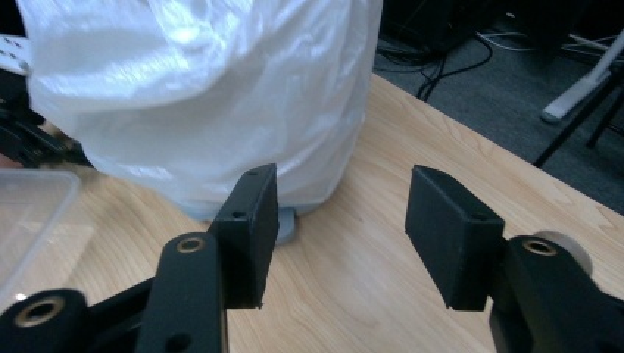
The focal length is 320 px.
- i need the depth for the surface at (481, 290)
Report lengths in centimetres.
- 7.6 centimetres
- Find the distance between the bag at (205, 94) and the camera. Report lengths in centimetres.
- 15.0 centimetres
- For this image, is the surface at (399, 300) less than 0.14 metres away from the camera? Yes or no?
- no
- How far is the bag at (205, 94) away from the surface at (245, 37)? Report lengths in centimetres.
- 3.4 centimetres
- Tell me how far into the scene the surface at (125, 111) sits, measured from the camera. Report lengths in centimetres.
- 15.6 centimetres
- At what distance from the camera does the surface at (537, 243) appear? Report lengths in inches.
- 2.6 inches
